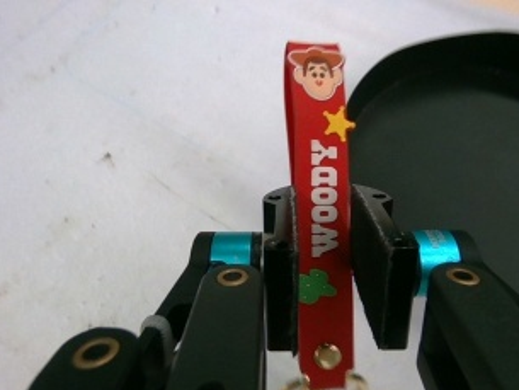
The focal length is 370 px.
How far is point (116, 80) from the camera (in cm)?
28.6
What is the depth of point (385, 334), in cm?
7.9
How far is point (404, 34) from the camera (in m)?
0.27
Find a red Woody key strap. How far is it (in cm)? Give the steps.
Location: (319, 125)
Edge pixels: (316, 45), (333, 387)
Span in pixels = sqrt((333 - 316)^2 + (387 - 45)^2) = 342 px
Actual span: about 9.0 cm
Distance = focal length * actual span / span in pixels = 370 * 9.0 / 342 = 9.7 cm
